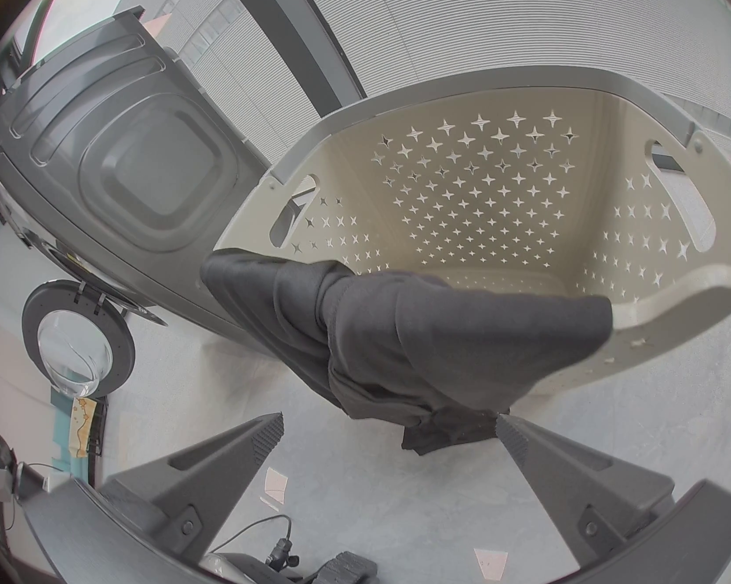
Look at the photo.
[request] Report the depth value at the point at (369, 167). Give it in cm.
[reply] approx. 30.9 cm
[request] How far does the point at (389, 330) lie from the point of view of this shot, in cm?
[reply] approx. 10.8 cm
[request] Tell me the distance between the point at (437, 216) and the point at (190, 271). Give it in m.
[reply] approx. 0.432 m
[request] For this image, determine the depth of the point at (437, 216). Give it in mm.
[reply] approx. 358 mm
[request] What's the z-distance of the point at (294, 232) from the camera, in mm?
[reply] approx. 263 mm
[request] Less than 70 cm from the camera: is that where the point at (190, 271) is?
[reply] yes
